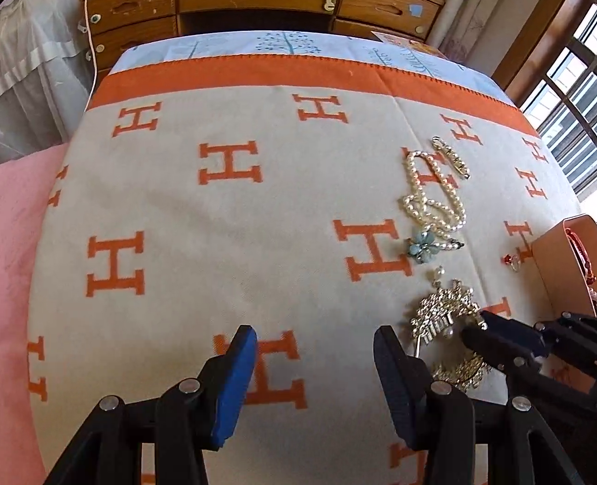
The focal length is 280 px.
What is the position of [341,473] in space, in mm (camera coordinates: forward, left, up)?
(118, -23, -129)

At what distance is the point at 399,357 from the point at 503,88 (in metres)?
0.97

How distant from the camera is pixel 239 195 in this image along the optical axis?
7.51 inches

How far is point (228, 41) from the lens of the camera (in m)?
0.31

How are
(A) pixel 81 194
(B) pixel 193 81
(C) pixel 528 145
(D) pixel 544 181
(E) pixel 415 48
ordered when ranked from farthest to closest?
(E) pixel 415 48, (C) pixel 528 145, (D) pixel 544 181, (B) pixel 193 81, (A) pixel 81 194

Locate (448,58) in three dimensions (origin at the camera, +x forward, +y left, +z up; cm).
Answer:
(76.9, -53.6, 69.4)

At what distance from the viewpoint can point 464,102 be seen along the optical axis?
0.31m

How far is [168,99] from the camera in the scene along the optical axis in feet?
0.77

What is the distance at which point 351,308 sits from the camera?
165mm

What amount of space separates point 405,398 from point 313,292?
3.91 inches

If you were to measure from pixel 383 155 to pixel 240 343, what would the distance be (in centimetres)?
19.5

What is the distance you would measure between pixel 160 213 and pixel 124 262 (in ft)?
0.14

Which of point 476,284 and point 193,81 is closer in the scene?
point 476,284

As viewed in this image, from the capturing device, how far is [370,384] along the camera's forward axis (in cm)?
14.5

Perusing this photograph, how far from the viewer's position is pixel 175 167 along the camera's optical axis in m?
0.20

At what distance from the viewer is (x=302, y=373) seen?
0.14 metres

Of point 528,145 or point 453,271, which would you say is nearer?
point 453,271

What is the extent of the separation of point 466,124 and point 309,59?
0.680ft

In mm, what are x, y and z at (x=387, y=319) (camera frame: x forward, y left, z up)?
(164, -55, -47)

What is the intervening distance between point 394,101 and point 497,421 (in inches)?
12.08

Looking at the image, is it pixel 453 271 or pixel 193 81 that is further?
pixel 193 81

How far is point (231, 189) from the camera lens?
192 mm

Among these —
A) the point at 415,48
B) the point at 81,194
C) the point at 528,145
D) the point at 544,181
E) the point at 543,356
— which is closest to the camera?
the point at 543,356
